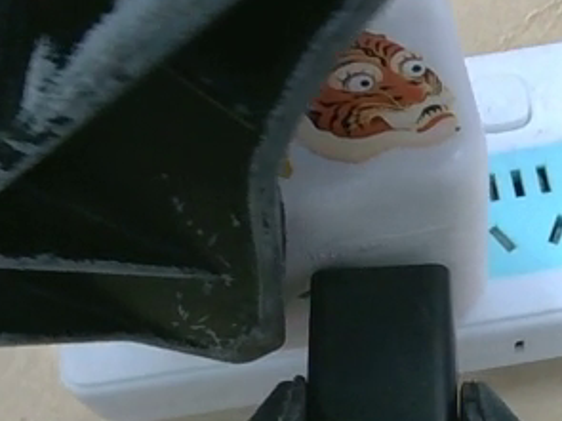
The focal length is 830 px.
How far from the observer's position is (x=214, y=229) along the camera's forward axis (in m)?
0.12

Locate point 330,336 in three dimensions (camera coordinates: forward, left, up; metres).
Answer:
(0.140, -0.009, -0.021)

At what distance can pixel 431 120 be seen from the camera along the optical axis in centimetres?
13.8

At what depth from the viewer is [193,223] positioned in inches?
4.65

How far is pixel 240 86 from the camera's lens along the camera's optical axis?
82 millimetres

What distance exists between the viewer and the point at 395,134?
0.451 ft

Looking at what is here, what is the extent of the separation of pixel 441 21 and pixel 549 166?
0.203 feet

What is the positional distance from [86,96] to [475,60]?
156 millimetres

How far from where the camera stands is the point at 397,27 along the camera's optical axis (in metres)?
0.15

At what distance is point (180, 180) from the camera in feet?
0.36

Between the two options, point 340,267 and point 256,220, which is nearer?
point 256,220

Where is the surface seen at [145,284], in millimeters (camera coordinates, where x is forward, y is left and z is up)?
(131, 20, -12)

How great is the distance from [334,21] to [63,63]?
0.02 m

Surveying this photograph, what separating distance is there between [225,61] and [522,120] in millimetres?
135

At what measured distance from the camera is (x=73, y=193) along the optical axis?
11.0 centimetres

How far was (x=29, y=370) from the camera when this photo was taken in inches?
9.55

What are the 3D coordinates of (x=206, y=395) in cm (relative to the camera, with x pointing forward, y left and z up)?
(19.2, 1.7, -4.3)
